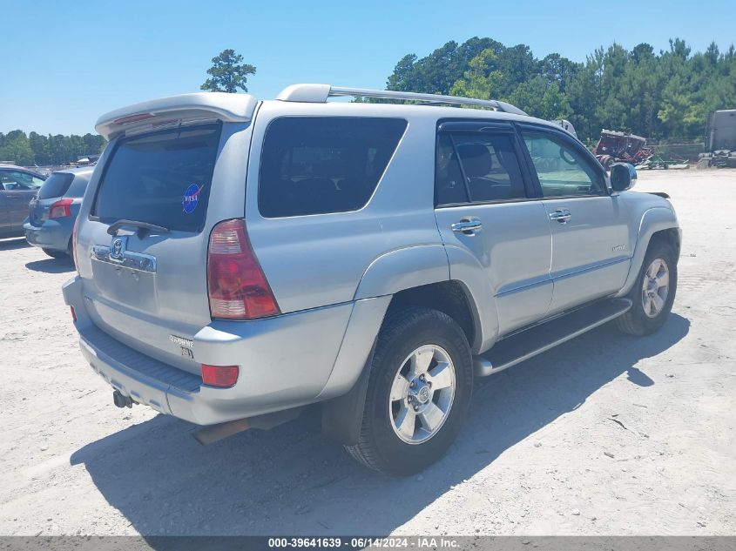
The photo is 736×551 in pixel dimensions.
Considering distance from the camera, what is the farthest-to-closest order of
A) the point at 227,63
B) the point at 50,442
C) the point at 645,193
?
the point at 227,63 → the point at 645,193 → the point at 50,442

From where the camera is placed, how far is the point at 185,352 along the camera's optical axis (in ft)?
8.63

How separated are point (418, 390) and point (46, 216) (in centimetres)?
876

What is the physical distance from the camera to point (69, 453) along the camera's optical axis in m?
3.59

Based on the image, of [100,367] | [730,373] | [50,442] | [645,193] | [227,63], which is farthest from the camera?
[227,63]

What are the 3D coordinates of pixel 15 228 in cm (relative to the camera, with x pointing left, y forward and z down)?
(734, 1186, -98)

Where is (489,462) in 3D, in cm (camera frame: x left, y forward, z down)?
(-70, 332, 109)

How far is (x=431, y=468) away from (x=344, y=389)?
0.88 meters

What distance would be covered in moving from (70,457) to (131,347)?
102cm

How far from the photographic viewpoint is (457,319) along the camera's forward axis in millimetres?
3496

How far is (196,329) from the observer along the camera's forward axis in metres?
2.56

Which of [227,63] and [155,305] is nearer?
[155,305]

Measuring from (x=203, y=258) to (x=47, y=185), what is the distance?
8.97 m

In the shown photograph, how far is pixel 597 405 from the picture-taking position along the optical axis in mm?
3988

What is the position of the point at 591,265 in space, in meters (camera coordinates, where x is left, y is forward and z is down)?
(-1.71, 4.36, -0.08)

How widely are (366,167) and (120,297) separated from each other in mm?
1469

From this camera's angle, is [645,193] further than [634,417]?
Yes

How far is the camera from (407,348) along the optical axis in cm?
298

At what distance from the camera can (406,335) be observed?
2.96 m

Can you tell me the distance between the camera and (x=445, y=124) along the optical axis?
345 centimetres

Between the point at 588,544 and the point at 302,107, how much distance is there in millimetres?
2458

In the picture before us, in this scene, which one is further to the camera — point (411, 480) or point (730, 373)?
point (730, 373)

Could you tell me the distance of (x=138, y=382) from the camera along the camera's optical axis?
2777 millimetres
